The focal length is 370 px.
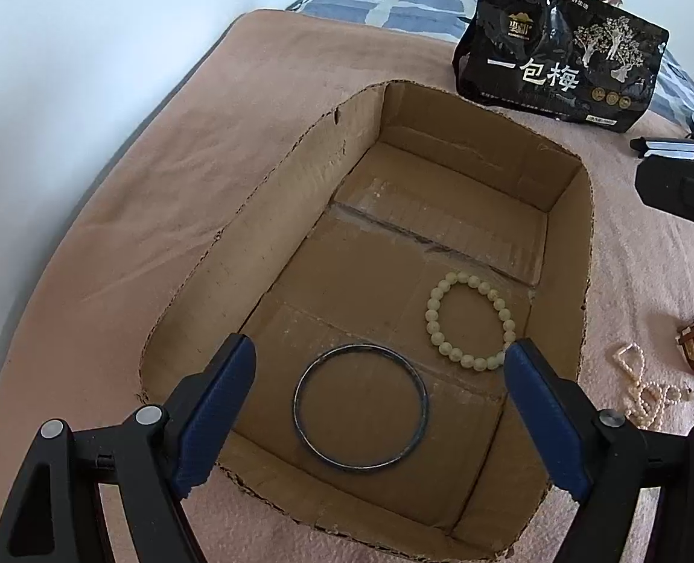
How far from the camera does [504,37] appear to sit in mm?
276

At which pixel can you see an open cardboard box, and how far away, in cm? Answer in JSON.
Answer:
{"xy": [574, 246], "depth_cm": 19.6}

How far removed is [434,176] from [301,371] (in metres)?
0.175

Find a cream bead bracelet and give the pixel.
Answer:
(469, 321)

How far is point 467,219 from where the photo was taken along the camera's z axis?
0.253m

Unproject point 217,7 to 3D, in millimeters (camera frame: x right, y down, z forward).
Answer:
(-167, -325, 342)

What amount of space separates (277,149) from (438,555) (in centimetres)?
29.0

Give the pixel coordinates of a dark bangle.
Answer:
(361,408)

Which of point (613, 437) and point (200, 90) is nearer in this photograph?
point (613, 437)

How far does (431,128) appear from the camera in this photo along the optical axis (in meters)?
0.262

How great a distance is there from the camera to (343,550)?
6.22 inches

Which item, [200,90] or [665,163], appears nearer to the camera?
[665,163]

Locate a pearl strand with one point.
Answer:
(643, 392)

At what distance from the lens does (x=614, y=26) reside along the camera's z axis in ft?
0.770

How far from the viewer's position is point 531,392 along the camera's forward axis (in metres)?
0.089

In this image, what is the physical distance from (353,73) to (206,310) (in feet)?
0.994

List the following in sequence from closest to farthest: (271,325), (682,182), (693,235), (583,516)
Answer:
(583,516) < (682,182) < (271,325) < (693,235)

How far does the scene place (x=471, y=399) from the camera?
192 millimetres

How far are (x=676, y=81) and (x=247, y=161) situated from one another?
0.986m

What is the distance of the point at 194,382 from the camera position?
88 mm

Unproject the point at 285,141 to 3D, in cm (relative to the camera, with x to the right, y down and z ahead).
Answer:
(-5.2, -11.4, 29.1)
